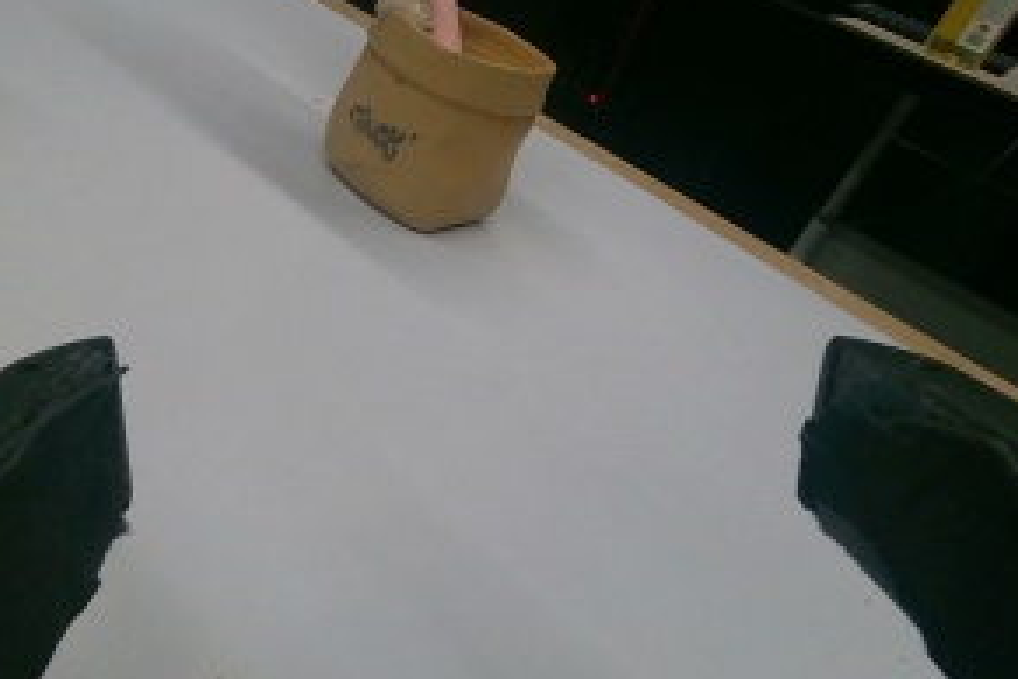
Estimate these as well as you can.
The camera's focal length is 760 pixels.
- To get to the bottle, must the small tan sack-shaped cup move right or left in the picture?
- Right.
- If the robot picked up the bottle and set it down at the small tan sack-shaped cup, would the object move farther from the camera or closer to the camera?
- Closer.
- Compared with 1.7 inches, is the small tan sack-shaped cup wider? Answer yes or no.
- Yes.
